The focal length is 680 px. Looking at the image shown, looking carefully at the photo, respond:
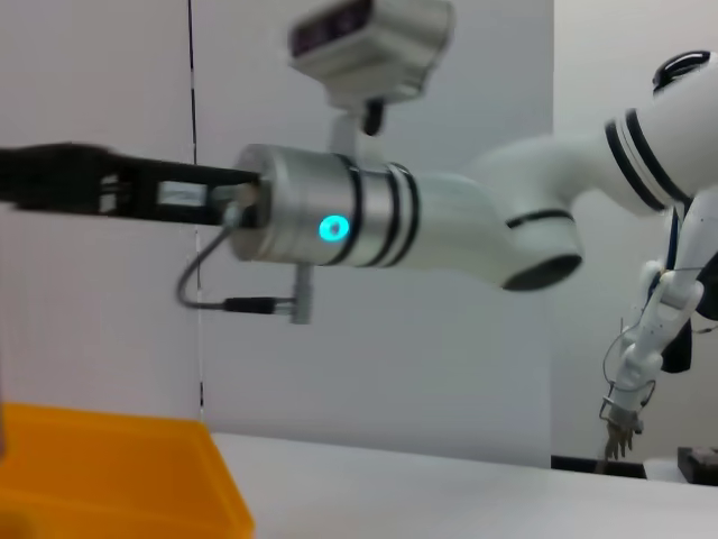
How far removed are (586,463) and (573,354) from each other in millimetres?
596

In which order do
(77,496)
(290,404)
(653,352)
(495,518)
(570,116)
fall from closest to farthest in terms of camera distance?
1. (77,496)
2. (495,518)
3. (290,404)
4. (653,352)
5. (570,116)

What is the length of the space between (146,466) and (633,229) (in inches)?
90.52

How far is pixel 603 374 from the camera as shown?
2534mm

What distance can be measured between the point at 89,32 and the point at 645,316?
1.454m

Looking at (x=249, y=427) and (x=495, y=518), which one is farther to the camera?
(x=249, y=427)

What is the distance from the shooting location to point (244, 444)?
2.523ft

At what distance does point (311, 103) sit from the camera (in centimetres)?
75.4

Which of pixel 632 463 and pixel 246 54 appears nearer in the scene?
pixel 246 54

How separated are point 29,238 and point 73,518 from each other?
48.6 centimetres

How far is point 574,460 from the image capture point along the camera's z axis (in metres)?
2.862

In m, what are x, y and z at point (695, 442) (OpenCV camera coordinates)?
(1.201, 0.597, 2.418)

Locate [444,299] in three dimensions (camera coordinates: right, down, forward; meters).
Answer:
(0.098, 0.028, 0.721)

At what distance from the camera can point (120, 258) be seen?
2.662 ft

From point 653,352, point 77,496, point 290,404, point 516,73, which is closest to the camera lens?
point 77,496

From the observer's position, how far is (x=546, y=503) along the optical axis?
59.3cm

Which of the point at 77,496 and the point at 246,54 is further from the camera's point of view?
the point at 246,54

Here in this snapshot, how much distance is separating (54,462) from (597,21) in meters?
2.332

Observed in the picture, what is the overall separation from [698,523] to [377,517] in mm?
256

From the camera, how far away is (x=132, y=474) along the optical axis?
1.432 feet

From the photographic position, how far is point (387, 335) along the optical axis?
29.26 inches

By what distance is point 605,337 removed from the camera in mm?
2505

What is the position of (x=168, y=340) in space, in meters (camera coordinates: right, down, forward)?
(-0.211, 0.079, 0.793)
